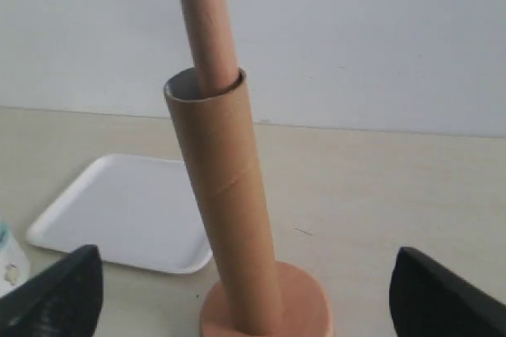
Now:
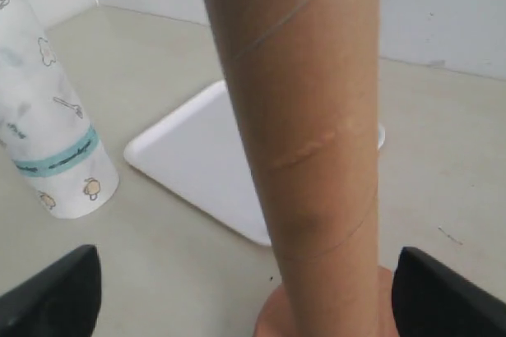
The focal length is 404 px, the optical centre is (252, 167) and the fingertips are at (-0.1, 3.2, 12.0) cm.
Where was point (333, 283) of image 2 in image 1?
[255, 258]
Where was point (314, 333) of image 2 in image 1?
[247, 302]
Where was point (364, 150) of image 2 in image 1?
[257, 176]
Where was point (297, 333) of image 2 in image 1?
[232, 315]
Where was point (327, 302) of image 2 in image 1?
[252, 274]
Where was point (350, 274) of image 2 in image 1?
[261, 251]
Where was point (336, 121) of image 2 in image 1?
[245, 163]
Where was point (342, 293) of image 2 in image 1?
[259, 264]
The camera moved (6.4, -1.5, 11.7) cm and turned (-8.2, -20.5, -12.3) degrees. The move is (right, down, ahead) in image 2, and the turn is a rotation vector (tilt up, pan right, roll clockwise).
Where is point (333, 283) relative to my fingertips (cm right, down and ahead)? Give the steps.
Match in image 1: (255, 258)
Lens distortion: small
Without the rotation = (255, 258) rotated by (8.2, 20.5, 12.3) degrees = (389, 217)
Disparity in y = 217 - 283 = -66 px
Pixels from centre = 217 - 167 = 50 px
Depth = (focal length · move down - pixels from centre · move ahead) / disparity = (404 · (-1.5) - 50 · 11.7) / (-66) = (-606 - 585) / (-66) = -1191 / (-66) = 18.0 cm
Right of the camera = (x - centre x) · depth / focal length = (333 - 252) · 18.0 / 404 = 3.6 cm
Down from the camera = (y - centre y) · depth / focal length = (283 - 167) · 18.0 / 404 = 5.2 cm
Offset = (right, down, depth) - fingertips = (3.6, 5.2, 18.0) - (-0.1, 3.2, 12.0) = (3.7, 2.0, 6.0) cm
Between the fingers? no
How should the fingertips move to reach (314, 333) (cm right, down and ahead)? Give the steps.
Match in image 1: (247, 302)
Lens distortion: small
Without the rotation = (247, 302) rotated by (8.2, 20.5, 12.3) degrees = (370, 257)
Disparity in y = 257 - 333 = -76 px
Pixels from centre = 257 - 167 = 90 px
Depth = (focal length · move down - pixels from centre · move ahead) / disparity = (404 · (-1.5) - 90 · 11.7) / (-76) = (-606 - 1053) / (-76) = -1659 / (-76) = 21.8 cm
Right of the camera = (x - centre x) · depth / focal length = (314 - 252) · 21.8 / 404 = 3.3 cm
Down from the camera = (y - centre y) · depth / focal length = (333 - 167) · 21.8 / 404 = 9.0 cm
Offset = (right, down, depth) - fingertips = (3.3, 9.0, 21.8) - (-0.1, 3.2, 12.0) = (3.4, 5.8, 9.8) cm
Between the fingers? no
